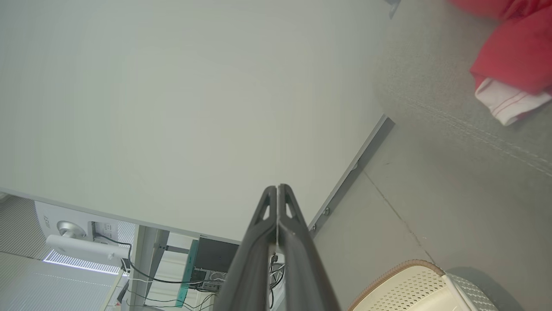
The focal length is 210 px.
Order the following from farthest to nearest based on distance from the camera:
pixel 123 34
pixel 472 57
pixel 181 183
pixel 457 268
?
pixel 181 183
pixel 123 34
pixel 457 268
pixel 472 57

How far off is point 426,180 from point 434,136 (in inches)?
15.64

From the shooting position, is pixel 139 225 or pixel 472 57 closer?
pixel 472 57

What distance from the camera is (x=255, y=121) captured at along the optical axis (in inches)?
26.28

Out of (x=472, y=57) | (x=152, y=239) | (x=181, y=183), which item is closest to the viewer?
(x=472, y=57)

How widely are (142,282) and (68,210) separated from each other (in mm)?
537

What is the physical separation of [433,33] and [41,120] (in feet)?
3.023

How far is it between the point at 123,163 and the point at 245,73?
493 mm

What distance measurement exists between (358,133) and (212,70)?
0.507 m

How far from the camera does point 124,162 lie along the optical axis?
681mm

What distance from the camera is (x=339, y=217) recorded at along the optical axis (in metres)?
0.882

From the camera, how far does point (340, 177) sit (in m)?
0.820

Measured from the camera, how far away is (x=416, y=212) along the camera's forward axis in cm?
57.8

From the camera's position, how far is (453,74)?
8.15 inches

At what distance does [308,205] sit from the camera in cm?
87.6

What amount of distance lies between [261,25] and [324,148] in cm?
41.6

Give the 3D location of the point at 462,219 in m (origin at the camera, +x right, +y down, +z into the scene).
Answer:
(0.423, 0.106, 0.469)

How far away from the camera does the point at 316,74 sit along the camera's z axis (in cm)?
61.6

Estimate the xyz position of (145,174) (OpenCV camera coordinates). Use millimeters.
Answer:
(-447, 4, 714)

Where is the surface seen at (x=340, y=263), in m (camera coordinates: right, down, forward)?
(0.242, 0.343, 0.798)

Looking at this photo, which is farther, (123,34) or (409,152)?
(409,152)

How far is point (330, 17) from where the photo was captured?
21.53 inches

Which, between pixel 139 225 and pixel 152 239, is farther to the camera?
pixel 152 239
